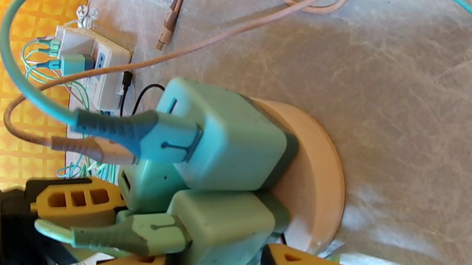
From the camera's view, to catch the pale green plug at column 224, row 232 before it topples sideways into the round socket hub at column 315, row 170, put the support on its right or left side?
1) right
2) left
1
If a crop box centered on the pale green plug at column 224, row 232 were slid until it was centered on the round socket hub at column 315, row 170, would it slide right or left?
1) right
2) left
1
